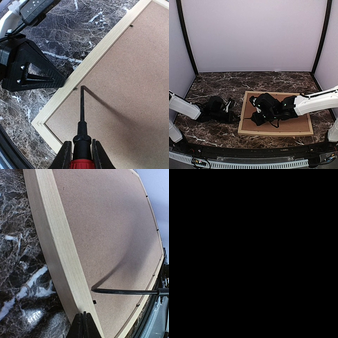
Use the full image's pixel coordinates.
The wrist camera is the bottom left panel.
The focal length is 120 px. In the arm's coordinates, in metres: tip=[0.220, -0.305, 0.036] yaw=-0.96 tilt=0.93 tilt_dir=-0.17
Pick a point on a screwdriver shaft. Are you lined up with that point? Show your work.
Screwdriver shaft: at (126, 292)
Going straight down, the gripper lands at: (68, 312)
Gap right in the image: about 0.040 m
Gap up in the image: about 0.019 m
Image right, in the arm's axes = (cos(yaw), sin(yaw)) = (cos(-0.96), sin(-0.96)) = (0.574, -0.819)
Image up, in the arm's axes = (-sin(yaw), cos(yaw)) = (0.819, 0.574)
Move = gap right * image right + gap up * image up = 0.040 * (0.574, -0.819) + 0.019 * (0.819, 0.574) = (0.039, -0.022) m
Goal = tip + move = (0.220, -0.305) + (0.039, -0.022) = (0.259, -0.327) m
Distance to move = sqrt(0.039^2 + (-0.022)^2) = 0.045 m
Lined up (within 0.02 m)? 0.045 >= 0.02, so no
